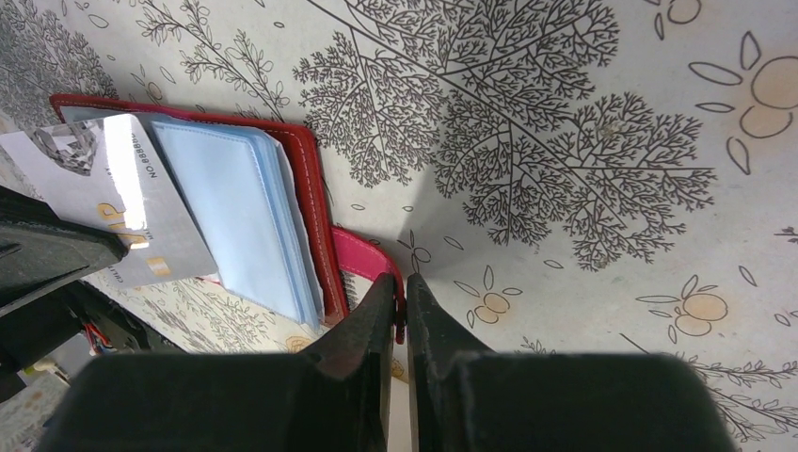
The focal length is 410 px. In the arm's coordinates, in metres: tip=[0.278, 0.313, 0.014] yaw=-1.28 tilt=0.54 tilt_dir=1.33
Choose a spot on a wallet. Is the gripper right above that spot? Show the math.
Wallet: pixel (342, 251)
Where the gripper would land: (411, 266)
Offset right in the picture: about -0.030 m
Offset up in the picture: about -0.002 m
Picture right, in the arm's axes = (cos(yaw), sin(yaw)) = (cos(-1.28), sin(-1.28)) = (0.287, -0.958)
Picture up, in the arm's axes = (-sin(yaw), cos(yaw)) = (0.958, 0.287)
Move = offset right * picture right + offset up * picture up = -0.030 * (0.287, -0.958) + (-0.002) * (0.958, 0.287) = (-0.011, 0.028) m
Target = tip + move = (0.278, 0.313) + (-0.011, 0.028) = (0.267, 0.341) m
Distance to move = sqrt((-0.011)^2 + 0.028^2) = 0.030 m
Lined up (within 0.02 m)? 0.030 >= 0.02, so no
